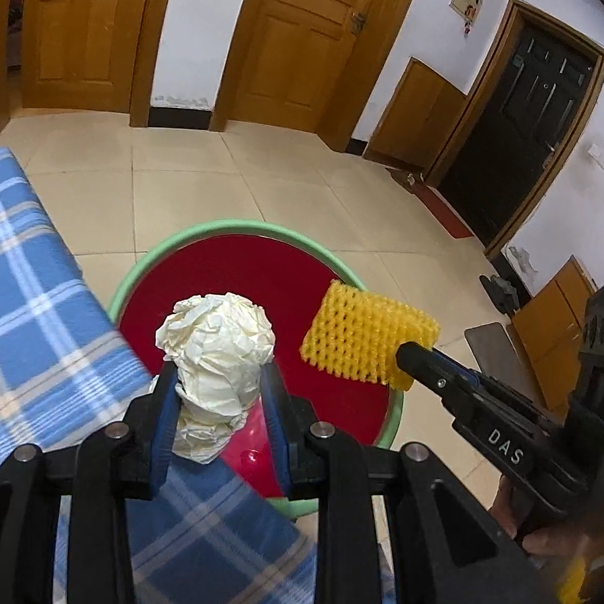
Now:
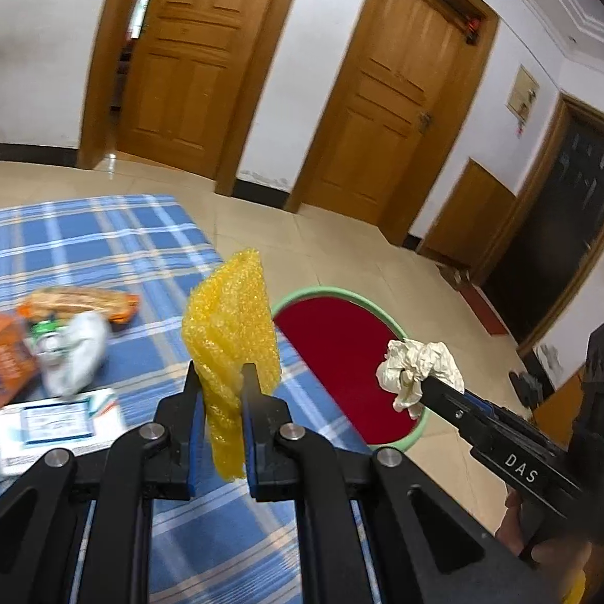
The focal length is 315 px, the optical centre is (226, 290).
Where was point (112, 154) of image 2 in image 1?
[18, 113]
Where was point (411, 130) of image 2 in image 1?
[344, 32]
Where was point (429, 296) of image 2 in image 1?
[383, 202]
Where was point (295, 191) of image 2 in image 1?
[218, 108]
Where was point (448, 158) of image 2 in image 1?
[388, 58]
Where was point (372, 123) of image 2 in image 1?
[297, 28]
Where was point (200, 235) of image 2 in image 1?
[24, 191]
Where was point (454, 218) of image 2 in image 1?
[400, 119]
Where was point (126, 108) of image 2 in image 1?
[25, 63]
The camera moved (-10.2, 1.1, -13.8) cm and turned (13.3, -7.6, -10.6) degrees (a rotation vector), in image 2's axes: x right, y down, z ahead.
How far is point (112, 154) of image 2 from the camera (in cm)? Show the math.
Match in image 1: (18, 113)
Lens distortion: too large to triangulate
Estimated depth ≈ 195.3 cm
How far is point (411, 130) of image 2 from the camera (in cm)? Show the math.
Match in image 1: (344, 32)
Lens distortion: too large to triangulate
Estimated depth ≈ 173.7 cm
